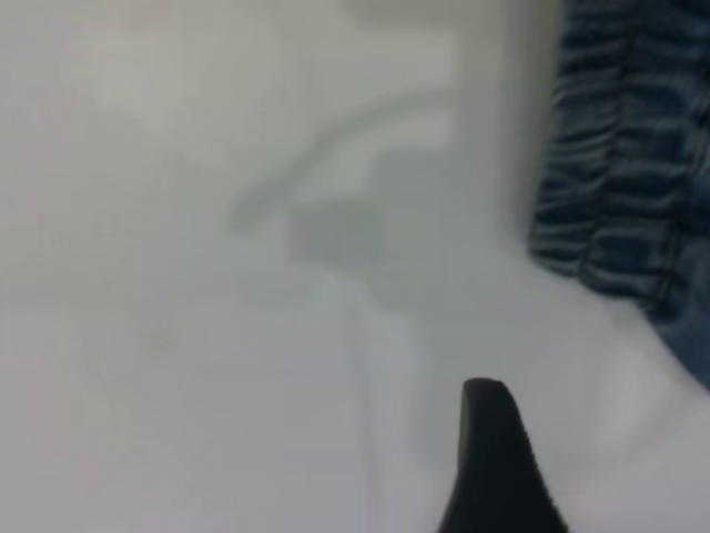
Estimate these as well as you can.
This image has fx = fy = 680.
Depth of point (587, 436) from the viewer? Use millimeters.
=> 208 millimeters.
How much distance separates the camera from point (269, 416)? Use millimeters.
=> 216 millimeters.
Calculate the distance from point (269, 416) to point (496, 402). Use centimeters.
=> 11.6 centimeters.
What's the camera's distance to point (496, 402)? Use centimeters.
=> 11.5 centimeters.
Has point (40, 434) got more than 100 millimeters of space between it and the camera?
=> Yep.
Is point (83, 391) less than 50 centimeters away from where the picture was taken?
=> Yep.
